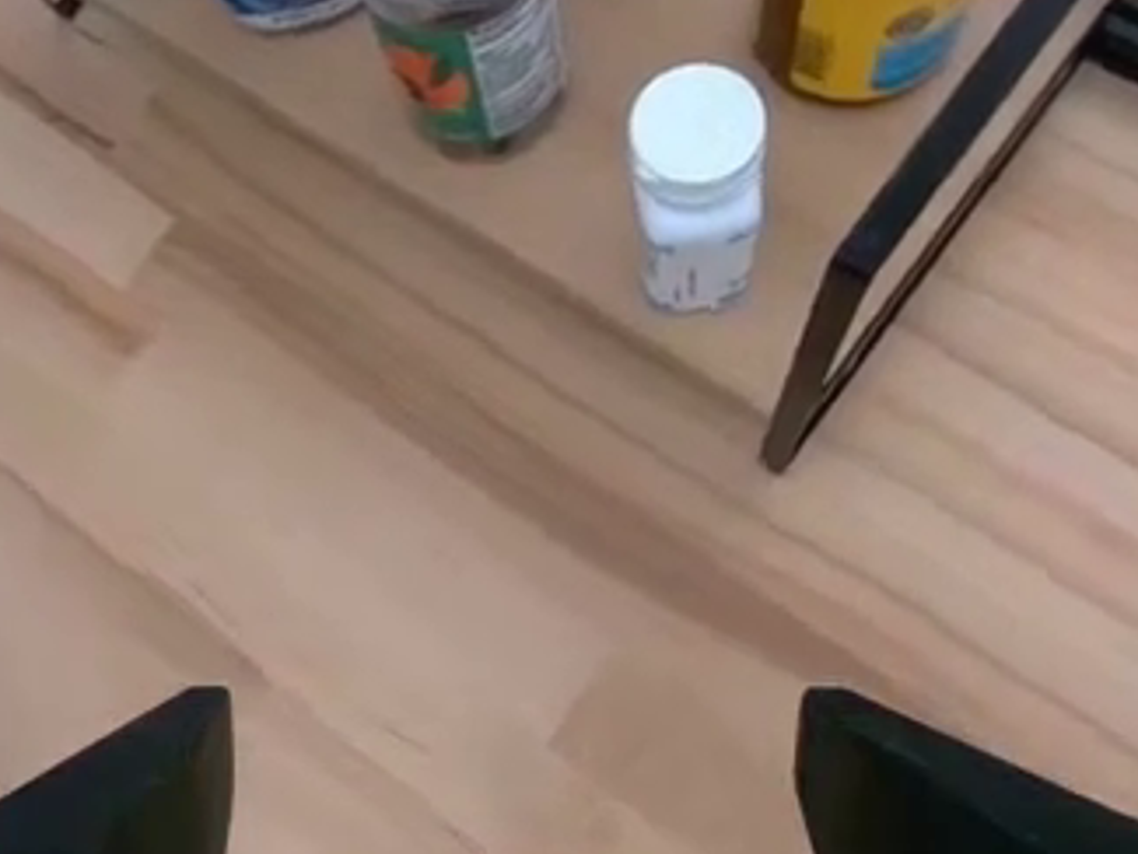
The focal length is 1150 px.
<question>Jaw opening for the small white bottle? In centimetres, please.</question>
<answer>Probably around 3.7 centimeters.</answer>
